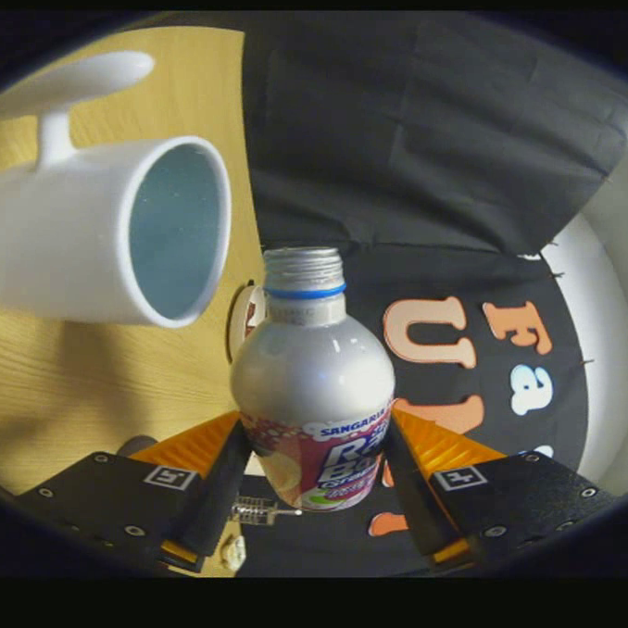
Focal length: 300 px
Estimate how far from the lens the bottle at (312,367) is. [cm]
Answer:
9.5 cm or so.
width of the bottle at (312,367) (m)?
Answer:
Looks like 0.059 m.
